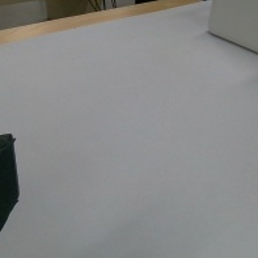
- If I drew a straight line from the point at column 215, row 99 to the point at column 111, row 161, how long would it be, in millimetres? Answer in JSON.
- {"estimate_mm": 150}
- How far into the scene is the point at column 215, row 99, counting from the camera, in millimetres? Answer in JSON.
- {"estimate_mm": 312}
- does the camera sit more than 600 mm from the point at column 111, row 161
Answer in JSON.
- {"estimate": false}
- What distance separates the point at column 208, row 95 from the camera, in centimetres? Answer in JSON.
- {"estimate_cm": 31.7}
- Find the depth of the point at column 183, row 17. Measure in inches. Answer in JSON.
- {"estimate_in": 20.0}
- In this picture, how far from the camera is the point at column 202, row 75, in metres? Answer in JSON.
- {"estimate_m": 0.351}
